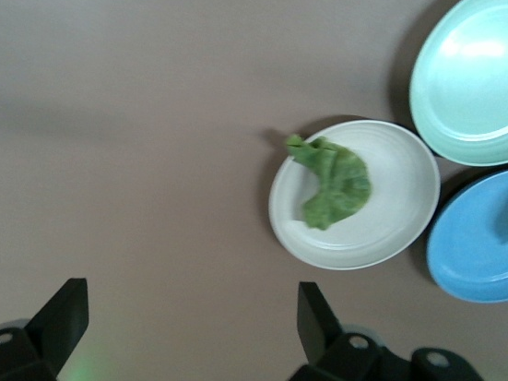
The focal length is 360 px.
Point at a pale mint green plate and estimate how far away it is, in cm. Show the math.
Location: (459, 77)
Edge pixels: (458, 3), (458, 161)
Size in pixels = 161 - 3 = 158 px
Physical size ~ 16.9 cm
Depth = focal length * physical size / size in pixels = 360 * 16.9 / 158 = 38.5 cm
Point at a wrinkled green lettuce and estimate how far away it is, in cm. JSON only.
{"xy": [343, 194], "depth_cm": 43.4}
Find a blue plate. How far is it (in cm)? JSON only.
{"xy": [467, 243], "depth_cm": 46.4}
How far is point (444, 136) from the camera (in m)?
0.401
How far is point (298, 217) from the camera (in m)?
0.448
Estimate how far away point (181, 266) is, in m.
0.488
